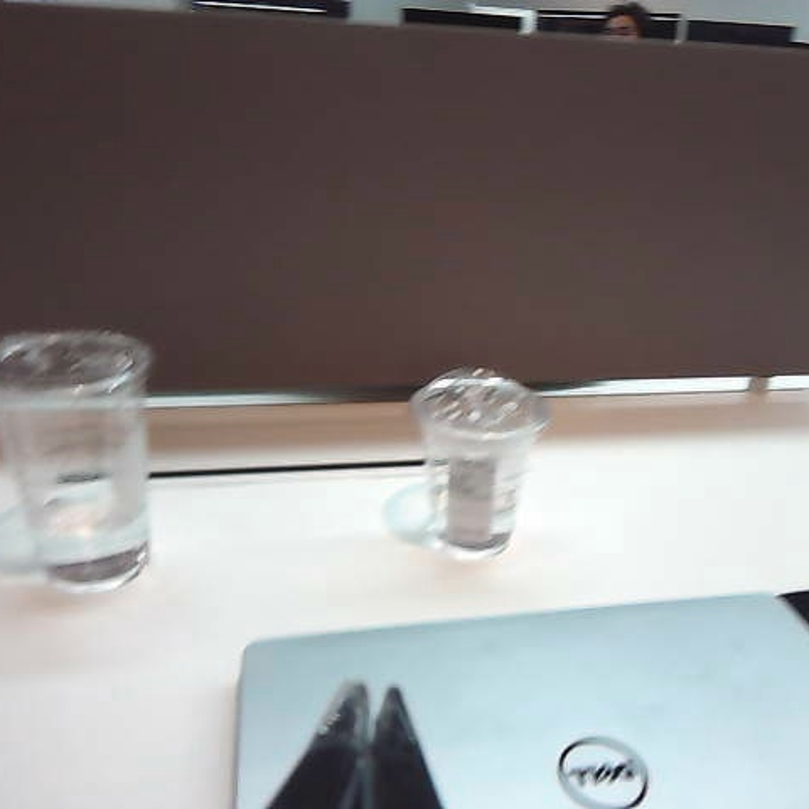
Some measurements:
Are my fingertips within 300 millimetres of the closed silver laptop at pixel (x=656, y=673)? Return a boolean.
False
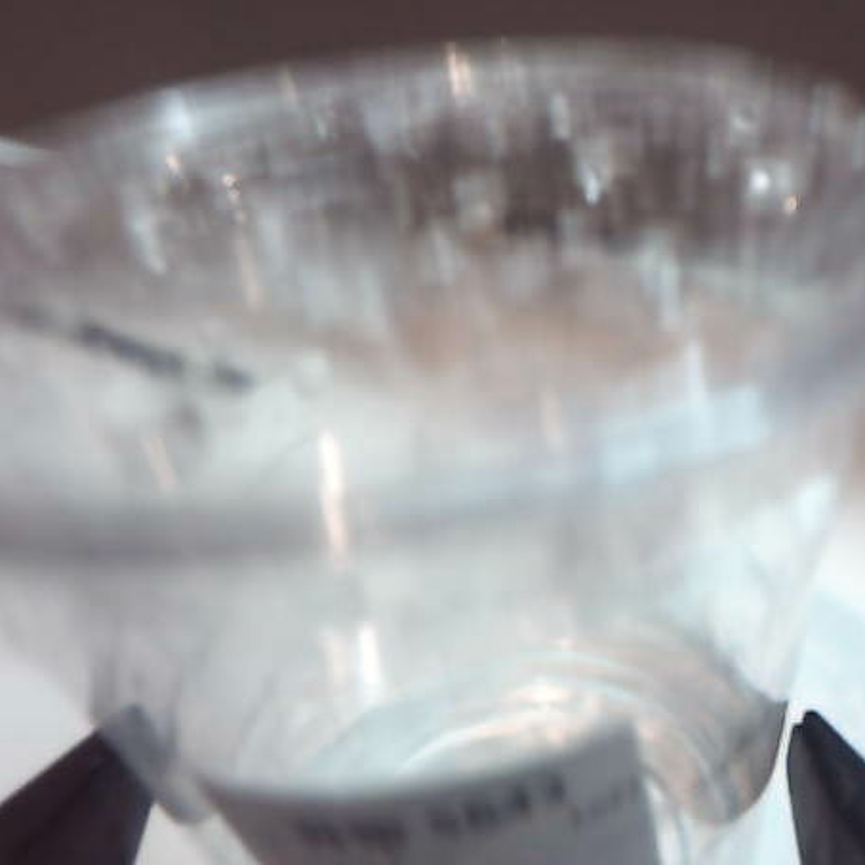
Are my fingertips within 80 millimetres of the cup at pixel (x=471, y=425)? Return a boolean.
False
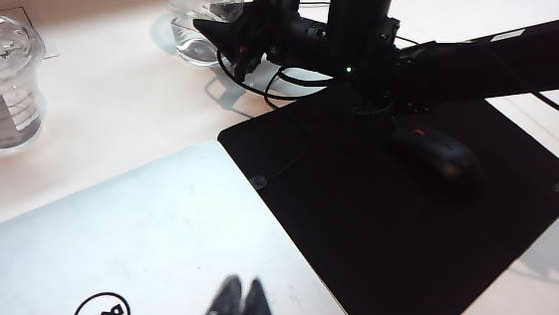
Are my fingertips within 610 millimetres of the laptop at pixel (x=111, y=272)? Return a boolean.
True
